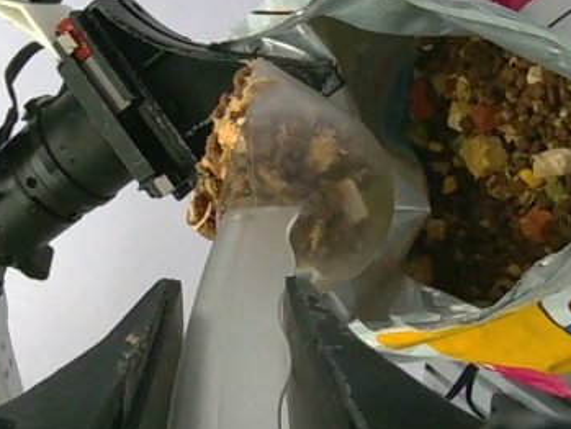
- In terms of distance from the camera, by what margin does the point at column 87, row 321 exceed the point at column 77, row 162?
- 472 millimetres
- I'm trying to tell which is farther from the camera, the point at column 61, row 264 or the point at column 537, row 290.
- the point at column 61, row 264
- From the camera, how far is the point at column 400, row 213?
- 367 millimetres
